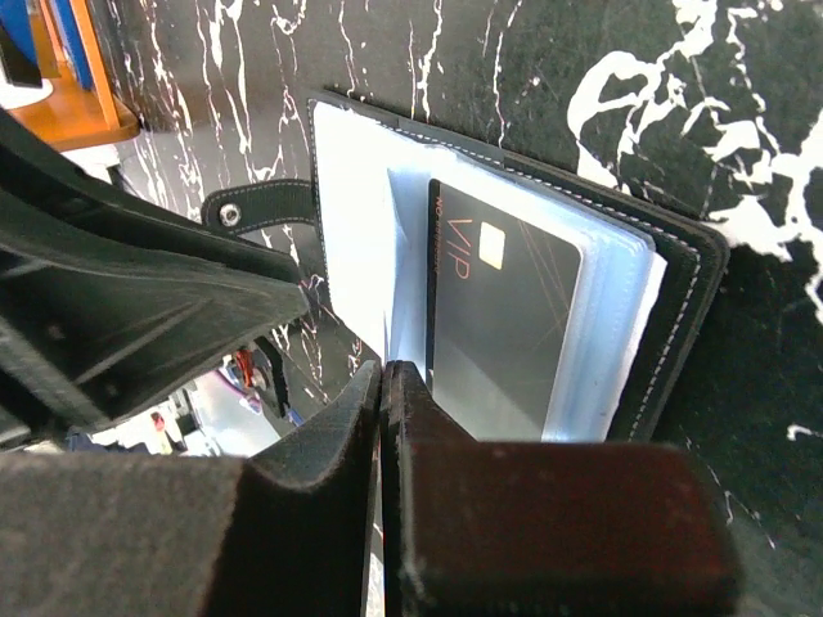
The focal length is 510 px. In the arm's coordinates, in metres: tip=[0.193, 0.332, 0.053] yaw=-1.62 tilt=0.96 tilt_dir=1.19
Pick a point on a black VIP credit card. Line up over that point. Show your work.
Black VIP credit card: at (502, 273)
Going straight down, the gripper lands at: (454, 336)
Offset right in the image: about 0.017 m
Offset up in the image: about 0.033 m
Image right, in the arm's axes = (cos(yaw), sin(yaw)) = (cos(-1.62), sin(-1.62)) = (-0.049, -0.999)
Image up, in the arm's axes = (-sin(yaw), cos(yaw)) = (0.999, -0.049)
Move = offset right * image right + offset up * image up = 0.017 * (-0.049, -0.999) + 0.033 * (0.999, -0.049) = (0.032, -0.019) m
Goal = tip + move = (0.193, 0.332) + (0.032, -0.019) = (0.225, 0.313) m
Length of the move = sqrt(0.032^2 + (-0.019)^2) = 0.037 m
Lined up before moving (within 0.02 m)? 0.037 >= 0.02, so no
